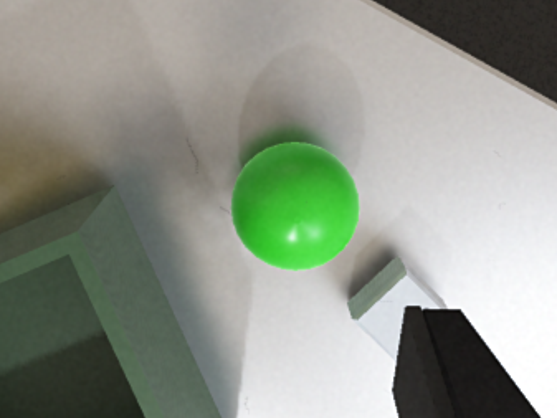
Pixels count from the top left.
Question: How far from the camera would you say the spot at pixel <81, 385> is (cm)? Answer in a sentence.
Answer: The spot at pixel <81, 385> appears at a camera distance of 32.4 cm.

Question: What's the depth to the ball at <295, 205> (cm)? Answer in a sentence.
Answer: As far as I can tell, the ball at <295, 205> is 27.5 cm from the camera.

Question: Compute the depth of the spot at pixel <361, 301> in camera coordinates. In cm, please. Answer in a sentence.
Answer: The distance from the camera to the spot at pixel <361, 301> is 31.1 cm.

Question: what depth is the bin at <28, 400> at
In cm, please. Answer in a sentence.
Answer: From the lens, the bin at <28, 400> is about 32.4 cm away.

Question: Guess how far the block at <389, 303> is from the lens. In cm, please. Answer in a sentence.
Answer: From the viewpoint of this photo, the block at <389, 303> is 30.3 cm away.

Question: i need the depth for the spot at pixel <503, 139>
In cm, please. Answer in a sentence.
Answer: As far as I can tell, the spot at pixel <503, 139> is 31.2 cm from the camera.

